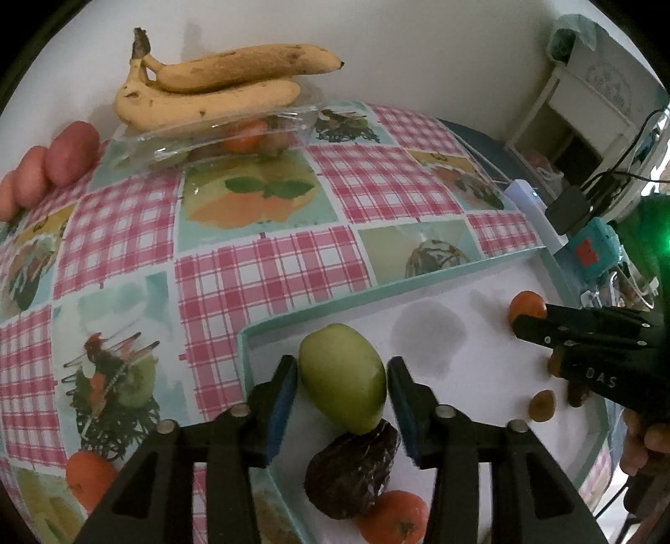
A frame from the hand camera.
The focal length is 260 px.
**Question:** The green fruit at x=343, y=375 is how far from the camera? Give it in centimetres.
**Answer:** 10

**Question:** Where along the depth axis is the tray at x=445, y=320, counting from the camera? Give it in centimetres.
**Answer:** 17

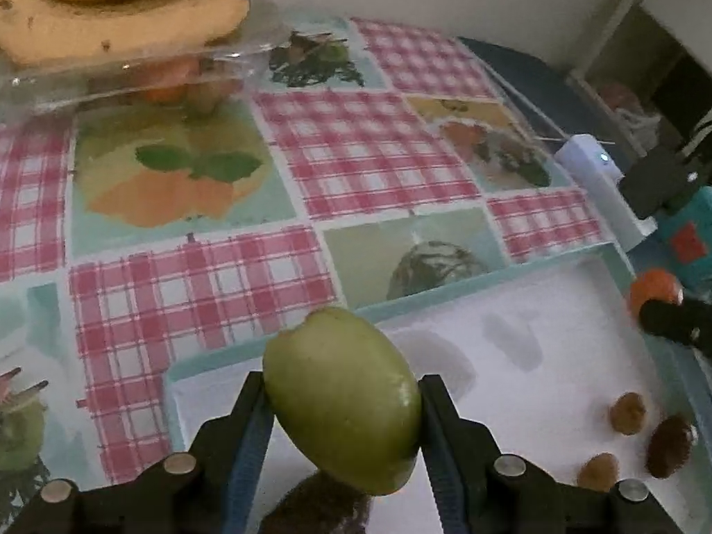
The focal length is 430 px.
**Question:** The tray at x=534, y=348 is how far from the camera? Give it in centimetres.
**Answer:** 23

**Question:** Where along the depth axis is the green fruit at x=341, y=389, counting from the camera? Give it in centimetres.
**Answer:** 10

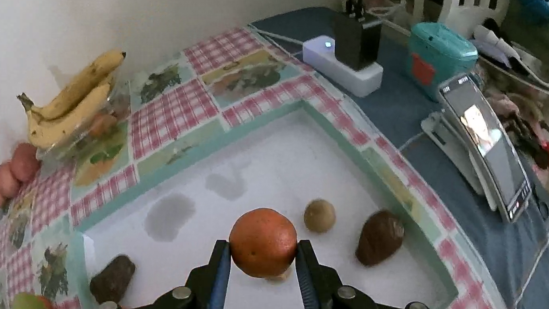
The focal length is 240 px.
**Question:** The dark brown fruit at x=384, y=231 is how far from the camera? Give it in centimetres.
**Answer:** 16

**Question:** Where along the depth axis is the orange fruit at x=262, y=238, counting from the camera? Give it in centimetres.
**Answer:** 11

